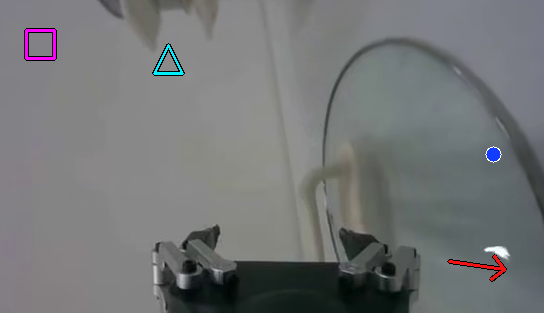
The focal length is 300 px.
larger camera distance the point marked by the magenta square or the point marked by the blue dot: The point marked by the magenta square
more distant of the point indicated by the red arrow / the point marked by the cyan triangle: The point marked by the cyan triangle
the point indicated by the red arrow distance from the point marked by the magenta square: 77 cm
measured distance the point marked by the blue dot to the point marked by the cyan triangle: 60 cm
